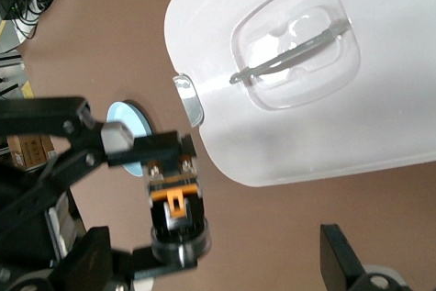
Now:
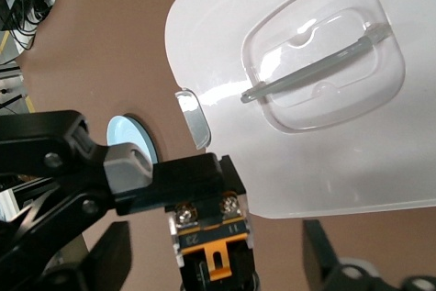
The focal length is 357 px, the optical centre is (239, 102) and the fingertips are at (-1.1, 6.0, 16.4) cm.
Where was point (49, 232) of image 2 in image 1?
[64, 176]
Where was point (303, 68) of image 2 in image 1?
[280, 55]
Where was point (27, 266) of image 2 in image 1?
[48, 196]
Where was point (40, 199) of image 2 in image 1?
[56, 155]
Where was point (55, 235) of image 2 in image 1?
[68, 178]
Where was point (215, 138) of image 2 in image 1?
[207, 116]
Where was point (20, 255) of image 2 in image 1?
[44, 189]
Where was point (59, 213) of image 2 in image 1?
[71, 163]
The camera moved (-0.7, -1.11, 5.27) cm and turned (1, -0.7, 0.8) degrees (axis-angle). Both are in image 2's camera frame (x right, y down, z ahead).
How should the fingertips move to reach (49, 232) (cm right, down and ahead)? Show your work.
In image 1: (64, 176)
Lens distortion: small
With the camera's turn undone = (64, 176) rotated by (-1, 0.7, -0.8) degrees = (70, 184)
Shift in y = 184 − 232 = -48 px
Pixels from centre = 184 − 102 = 82 px
Depth = (focal length × move down − pixels from centre × move ahead) ÷ shift = (357 × (-1.11) − 82 × 5.27) ÷ (-48) = (-396.27 − 432.14) ÷ (-48) = -828.41 ÷ (-48) = 17.3 cm
Right of the camera ≈ -9.4 cm
Down from the camera ≈ 6.4 cm
From the fingertips = (right, down, depth) − fingertips = (-9.4, 6.4, 17.3) − (-1.1, 6.0, 16.4) = (-8.3, 0.4, 0.9) cm
Between the fingers? no
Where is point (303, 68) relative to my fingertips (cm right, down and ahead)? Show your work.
In image 1: (280, 55)
Lens distortion: small
With the camera's turn undone = (280, 55) rotated by (-1, 0.7, -0.8) degrees = (284, 61)
Shift in x = 284 − 303 = -19 px
Pixels from centre = 284 − 239 = 45 px
Depth = (focal length × move right − pixels from centre × move ahead) ÷ shift = (357 × (-0.7) − 45 × 5.27) ÷ (-19) = (-249.9 − 237.15) ÷ (-19) = -487.05 ÷ (-19) = 25.6 cm
Right of the camera = (x − centre x) × depth ÷ focal length = (303 − 239) × 25.6 ÷ 357 = 4.6 cm
Down from the camera = (y − centre y) × depth ÷ focal length = (68 − 102) × 25.6 ÷ 357 = -2.4 cm
From the fingertips = (right, down, depth) − fingertips = (4.6, -2.4, 25.6) − (-1.1, 6.0, 16.4) = (5.7, -8.4, 9.2) cm
Between the fingers? no
